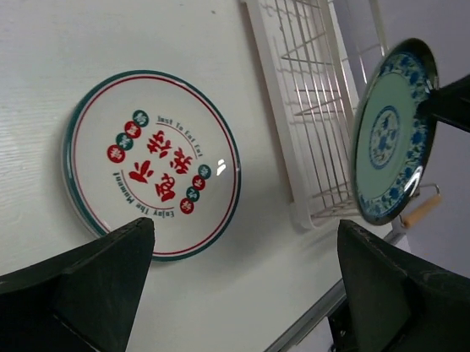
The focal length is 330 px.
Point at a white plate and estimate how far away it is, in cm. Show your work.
Position in the image: (150, 152)
Edges: (68, 127), (238, 198)
Apparent size = √((238 - 68)² + (198 - 127)²) = 184 px
True size ≈ 19.7 cm
Distance from the camera = focal length × true size / apparent size = 330 × 19.7 / 184 = 35.3 cm
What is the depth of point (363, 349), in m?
0.111
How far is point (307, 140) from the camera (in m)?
0.579
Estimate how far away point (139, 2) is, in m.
0.391
